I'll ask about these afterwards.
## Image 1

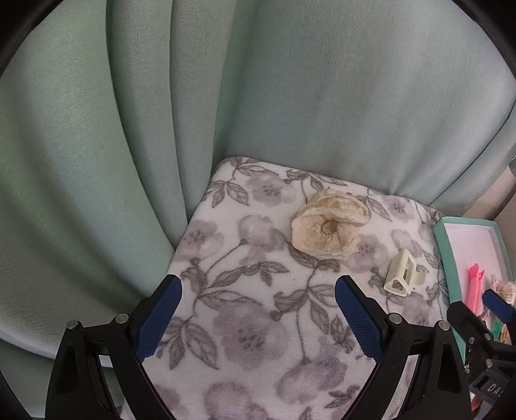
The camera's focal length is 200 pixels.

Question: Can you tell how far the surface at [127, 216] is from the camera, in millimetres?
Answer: 125

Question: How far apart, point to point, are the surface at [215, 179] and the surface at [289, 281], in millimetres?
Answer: 183

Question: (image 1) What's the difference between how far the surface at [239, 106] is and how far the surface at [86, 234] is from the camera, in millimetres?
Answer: 138

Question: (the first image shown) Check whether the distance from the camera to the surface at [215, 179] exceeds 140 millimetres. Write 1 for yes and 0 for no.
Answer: 1

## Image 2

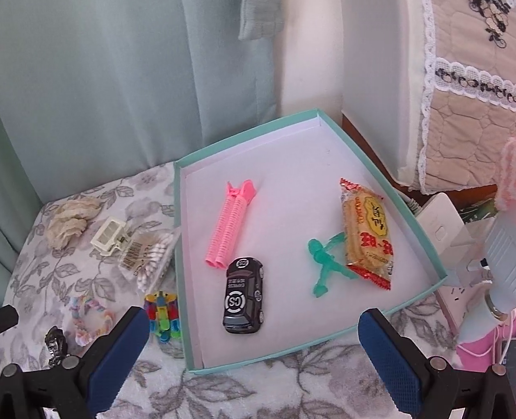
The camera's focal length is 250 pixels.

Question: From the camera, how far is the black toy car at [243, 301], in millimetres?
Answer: 197

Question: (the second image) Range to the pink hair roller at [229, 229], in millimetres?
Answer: 258

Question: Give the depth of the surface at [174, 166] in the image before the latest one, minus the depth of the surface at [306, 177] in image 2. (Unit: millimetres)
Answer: -126

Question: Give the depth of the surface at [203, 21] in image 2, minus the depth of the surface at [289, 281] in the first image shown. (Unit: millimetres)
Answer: 46

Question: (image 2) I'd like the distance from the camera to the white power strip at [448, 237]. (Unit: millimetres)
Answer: 239

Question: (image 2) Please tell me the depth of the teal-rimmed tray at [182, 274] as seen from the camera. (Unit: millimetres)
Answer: 241

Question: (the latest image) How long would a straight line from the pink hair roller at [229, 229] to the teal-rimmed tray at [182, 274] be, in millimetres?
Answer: 67

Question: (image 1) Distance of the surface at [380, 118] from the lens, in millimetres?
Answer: 198

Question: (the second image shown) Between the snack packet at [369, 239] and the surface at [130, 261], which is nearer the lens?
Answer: snack packet at [369, 239]

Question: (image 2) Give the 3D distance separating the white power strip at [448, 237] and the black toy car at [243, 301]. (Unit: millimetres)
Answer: 250

